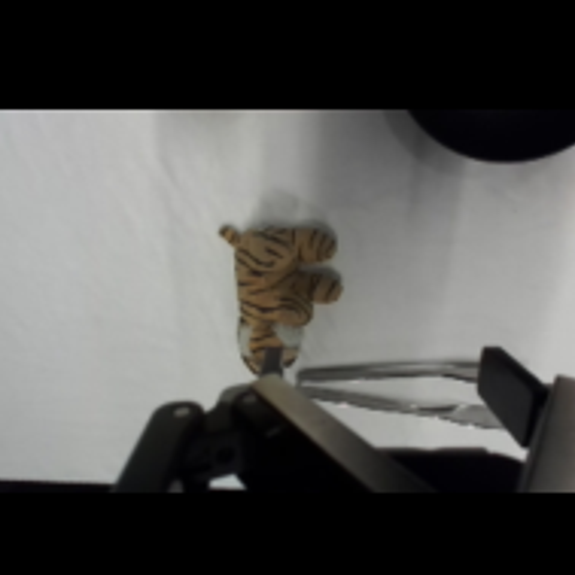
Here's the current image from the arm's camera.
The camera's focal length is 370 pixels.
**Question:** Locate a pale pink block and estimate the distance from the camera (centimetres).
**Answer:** I don't see any pale pink block in this image.

